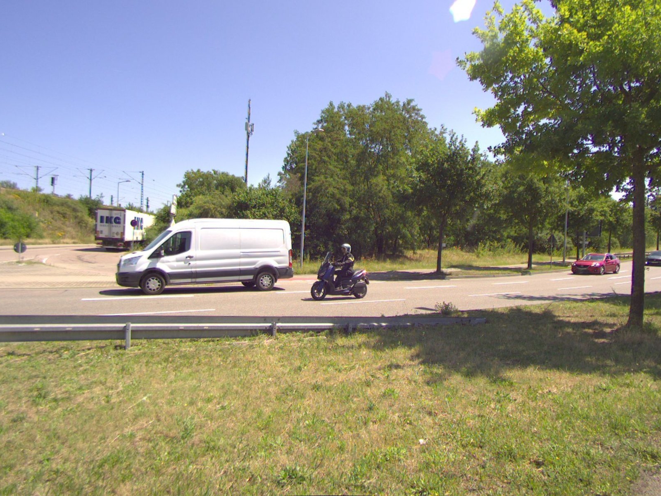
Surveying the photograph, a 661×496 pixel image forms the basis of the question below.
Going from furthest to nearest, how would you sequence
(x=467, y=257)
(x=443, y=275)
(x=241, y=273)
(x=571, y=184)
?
1. (x=467, y=257)
2. (x=443, y=275)
3. (x=241, y=273)
4. (x=571, y=184)

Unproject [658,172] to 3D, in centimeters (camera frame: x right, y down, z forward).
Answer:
(675, -149, 836)

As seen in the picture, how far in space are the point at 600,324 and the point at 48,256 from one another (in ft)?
101

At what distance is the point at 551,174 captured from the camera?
9.77 m

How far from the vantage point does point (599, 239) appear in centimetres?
5935

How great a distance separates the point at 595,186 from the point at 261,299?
855 cm

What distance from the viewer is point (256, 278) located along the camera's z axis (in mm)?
14696

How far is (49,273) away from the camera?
17504 millimetres

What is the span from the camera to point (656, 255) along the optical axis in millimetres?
39413

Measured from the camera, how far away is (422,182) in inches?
938

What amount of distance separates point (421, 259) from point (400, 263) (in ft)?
13.6

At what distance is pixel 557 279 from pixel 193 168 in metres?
41.2

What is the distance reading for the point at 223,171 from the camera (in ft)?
141

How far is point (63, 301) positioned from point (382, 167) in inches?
1151

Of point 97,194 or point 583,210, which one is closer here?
point 583,210

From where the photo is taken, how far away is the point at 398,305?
10766mm

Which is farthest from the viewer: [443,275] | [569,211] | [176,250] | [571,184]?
[569,211]

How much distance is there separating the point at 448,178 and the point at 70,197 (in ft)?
184

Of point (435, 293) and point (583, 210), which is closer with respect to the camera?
point (435, 293)

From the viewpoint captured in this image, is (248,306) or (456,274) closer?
(248,306)

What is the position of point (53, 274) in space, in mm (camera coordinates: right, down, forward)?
(-11571, 1070, 17020)

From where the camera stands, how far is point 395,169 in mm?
33849

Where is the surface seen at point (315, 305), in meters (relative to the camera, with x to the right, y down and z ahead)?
(-0.38, 1.40, 10.36)
